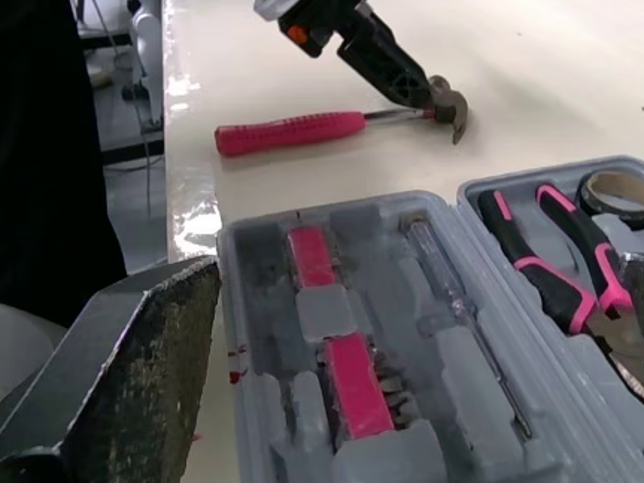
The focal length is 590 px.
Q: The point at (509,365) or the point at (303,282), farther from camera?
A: The point at (303,282).
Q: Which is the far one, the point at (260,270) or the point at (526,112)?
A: The point at (526,112).
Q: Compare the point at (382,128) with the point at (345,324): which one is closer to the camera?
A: The point at (345,324).
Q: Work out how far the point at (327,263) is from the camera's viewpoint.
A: 0.282 m.
